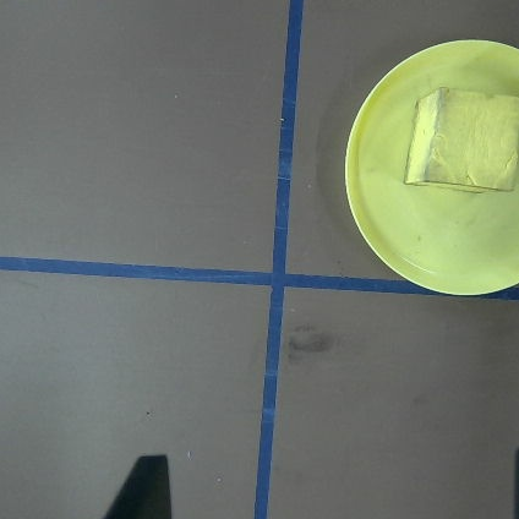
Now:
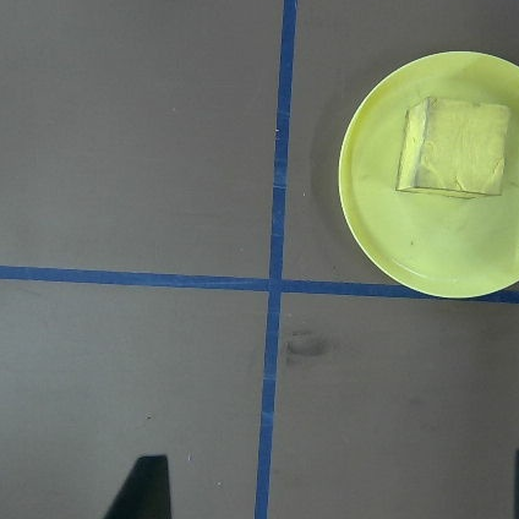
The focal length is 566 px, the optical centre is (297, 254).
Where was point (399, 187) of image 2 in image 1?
[408, 181]
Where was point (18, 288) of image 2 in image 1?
[15, 279]
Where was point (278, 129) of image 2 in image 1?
[283, 118]
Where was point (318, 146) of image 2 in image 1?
[325, 136]
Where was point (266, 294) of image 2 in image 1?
[268, 288]
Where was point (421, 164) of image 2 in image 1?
[432, 157]
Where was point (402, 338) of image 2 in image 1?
[407, 335]
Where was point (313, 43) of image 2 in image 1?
[321, 29]
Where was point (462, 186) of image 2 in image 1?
[473, 181]
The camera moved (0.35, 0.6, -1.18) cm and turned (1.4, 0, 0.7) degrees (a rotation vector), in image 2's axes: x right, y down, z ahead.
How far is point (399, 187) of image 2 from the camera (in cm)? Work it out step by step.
In image 1: (408, 181)
Lens distortion: small
Without the rotation = (408, 181) rotated by (-1.4, 0, -0.7) degrees = (407, 194)
Parallax in x = 407 − 399 = 8 px, too small to triangulate
Depth ≈ 43.8 cm
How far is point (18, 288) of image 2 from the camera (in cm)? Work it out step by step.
In image 1: (15, 279)
Lens distortion: small
Without the rotation = (15, 279) rotated by (-1.4, 0, -0.7) degrees = (15, 296)
Parallax in y = 296 − 288 = 8 px, too small to triangulate
Depth ≈ 43.4 cm
